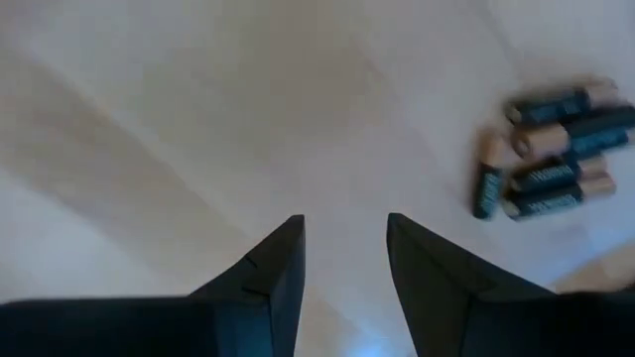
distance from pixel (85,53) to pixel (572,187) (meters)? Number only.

0.224

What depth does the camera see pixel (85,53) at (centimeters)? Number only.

11.5

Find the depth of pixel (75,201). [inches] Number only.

5.5

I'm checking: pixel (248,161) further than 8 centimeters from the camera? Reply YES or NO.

YES

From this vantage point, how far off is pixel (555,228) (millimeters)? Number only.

183

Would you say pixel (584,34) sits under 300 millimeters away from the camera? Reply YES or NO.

YES

